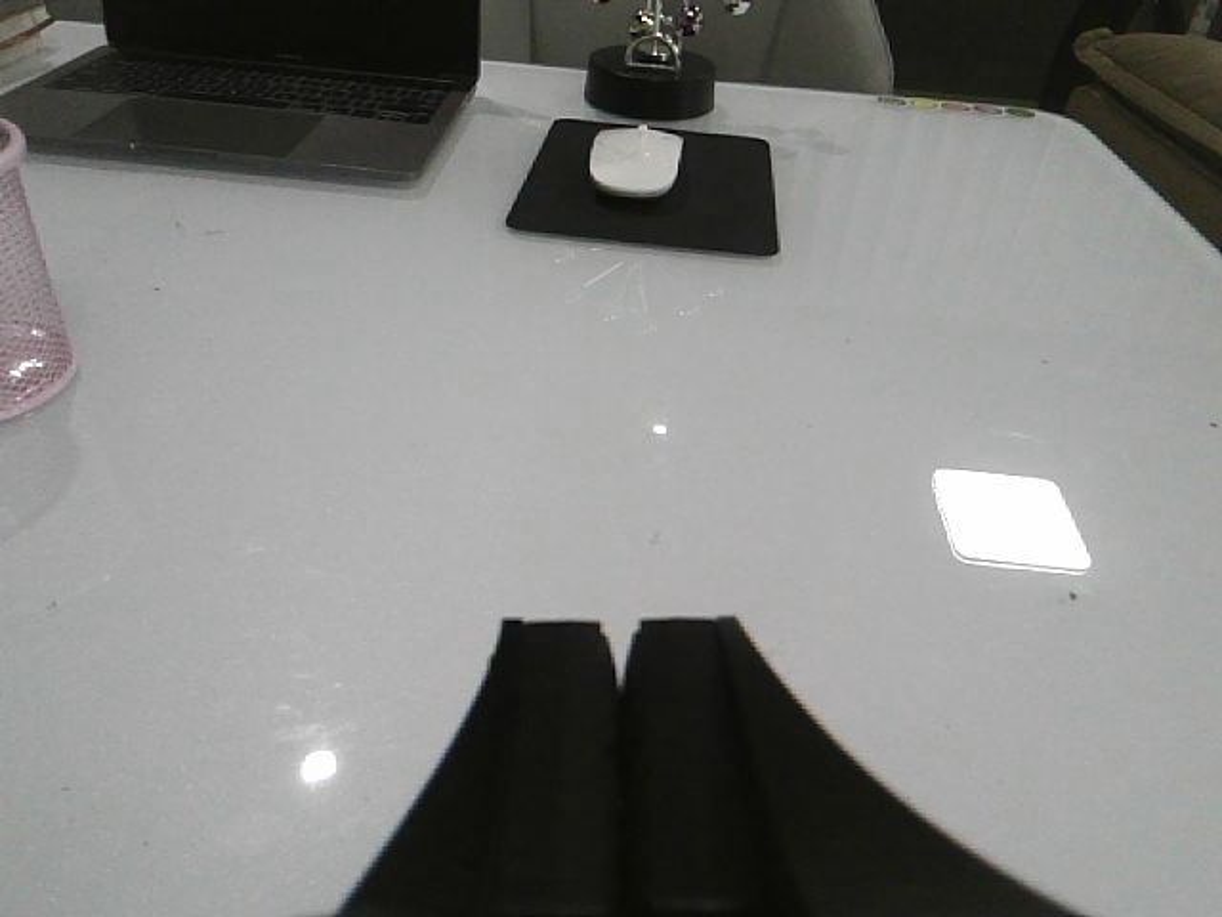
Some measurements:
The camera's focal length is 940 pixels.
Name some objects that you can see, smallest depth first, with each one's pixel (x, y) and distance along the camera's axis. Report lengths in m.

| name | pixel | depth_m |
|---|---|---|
| white computer mouse | [644, 161] | 0.606 |
| black mouse pad | [722, 195] | 0.621 |
| laptop | [337, 88] | 0.713 |
| black round decorative stand | [613, 86] | 0.738 |
| brown cushion | [1182, 178] | 1.235 |
| brown cushion | [1175, 81] | 1.322 |

